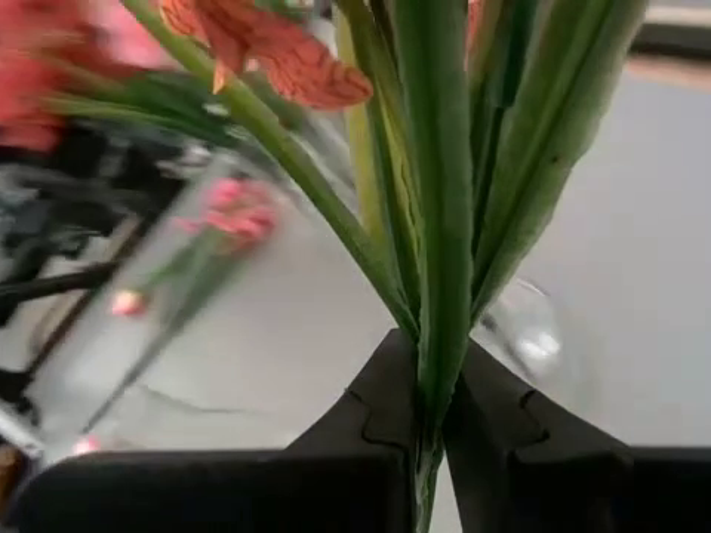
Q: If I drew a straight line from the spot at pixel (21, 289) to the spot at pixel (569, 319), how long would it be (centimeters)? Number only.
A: 72.1
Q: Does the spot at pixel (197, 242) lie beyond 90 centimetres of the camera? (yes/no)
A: no
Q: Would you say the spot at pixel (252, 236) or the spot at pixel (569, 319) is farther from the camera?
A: spot at pixel (252, 236)
